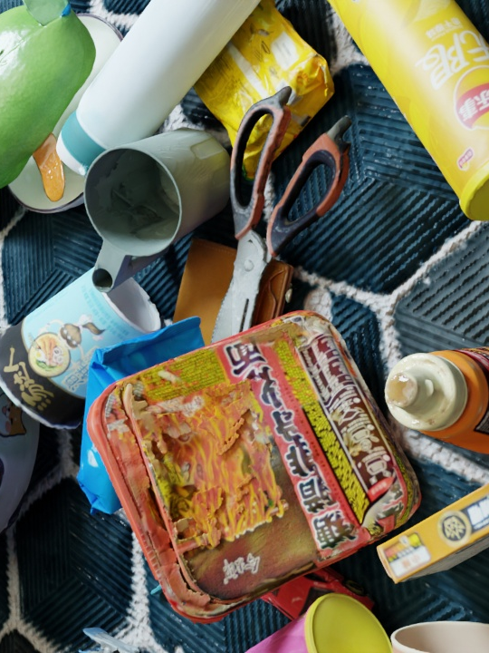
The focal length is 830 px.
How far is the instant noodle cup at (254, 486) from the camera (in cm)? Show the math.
Edges: (129, 521), (374, 398)
Real span ≈ 18.5 cm
Span in the image = √((374 - 129)² + (521 - 398)²) = 274 px
Distance = focal length × real span / span in the image = 830 × 18.5 / 274 = 56.0 cm
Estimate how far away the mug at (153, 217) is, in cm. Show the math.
Edges: (92, 271), (230, 169)
Real span ≈ 13.8 cm
Span in the image = √((230 - 92)² + (271 - 169)²) = 172 px
Distance = focal length × real span / span in the image = 830 × 13.8 / 172 = 66.6 cm
